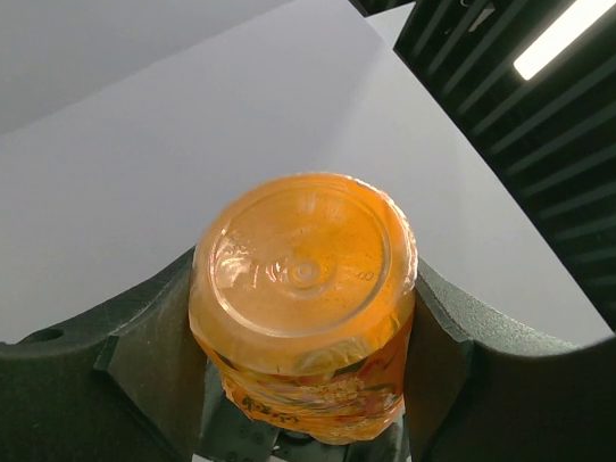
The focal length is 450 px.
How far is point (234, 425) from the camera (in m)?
0.251
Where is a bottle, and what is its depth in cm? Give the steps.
Pixel: (304, 267)
Edge pixels: (287, 428), (314, 174)
Apparent size = √((314 − 287)² + (428 − 174)²) = 255 px
True size ≈ 7.3 cm
Distance from the camera = focal length × true size ÷ apparent size = 450 × 7.3 ÷ 255 = 12.9 cm
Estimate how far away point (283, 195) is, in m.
0.129
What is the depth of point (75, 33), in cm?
69.8
